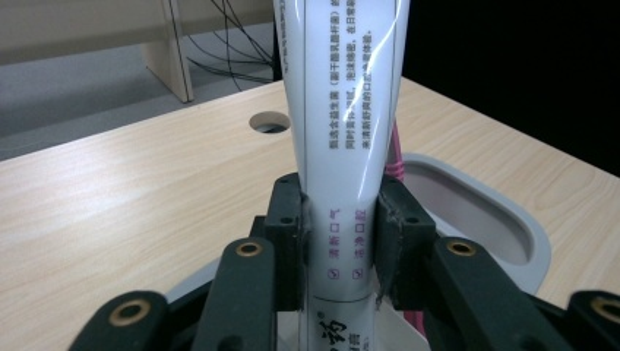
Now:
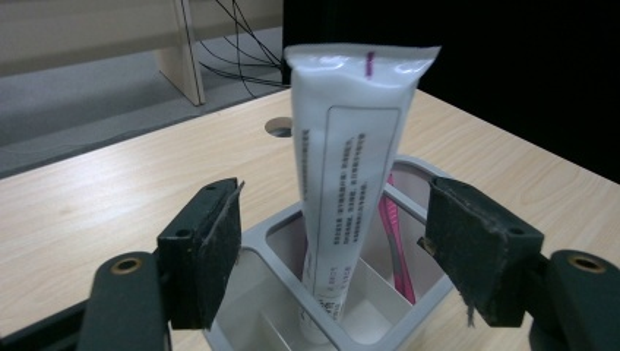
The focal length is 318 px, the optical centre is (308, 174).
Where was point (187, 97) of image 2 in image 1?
[175, 94]
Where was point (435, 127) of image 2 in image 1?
[436, 124]
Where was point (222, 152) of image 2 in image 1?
[201, 150]
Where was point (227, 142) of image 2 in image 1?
[206, 138]
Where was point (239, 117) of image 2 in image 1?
[221, 111]
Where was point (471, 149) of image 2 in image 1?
[477, 148]
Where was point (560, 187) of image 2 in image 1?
[577, 190]
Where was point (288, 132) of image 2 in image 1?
[275, 127]
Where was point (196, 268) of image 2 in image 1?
on the gripper
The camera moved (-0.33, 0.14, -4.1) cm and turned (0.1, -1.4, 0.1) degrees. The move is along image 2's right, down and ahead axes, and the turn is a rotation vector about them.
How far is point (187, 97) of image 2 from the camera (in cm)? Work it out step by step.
Match in image 1: (175, 94)
Lens distortion: small
Without the rotation = (175, 94) rotated by (-0.1, 1.4, -0.1) degrees = (184, 96)
Disparity in x = 184 - 187 = -3 px, too small to triangulate
Depth by eye: about 169.0 cm
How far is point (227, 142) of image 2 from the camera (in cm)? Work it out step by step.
Match in image 1: (206, 138)
Lens distortion: small
Without the rotation = (206, 138) rotated by (-0.1, 1.4, -0.1) degrees = (214, 139)
Disparity in x = 214 - 227 = -13 px
Pixels from centre = 214 - 308 = -94 px
Depth = (focal length * move right - pixels from centre * move ahead) / disparity = (318 * (-0.33) - (-94) * (-4.1)) / (-13) = (-104.94 - 385.4) / (-13) = -490.34 / (-13) = 37.7 cm
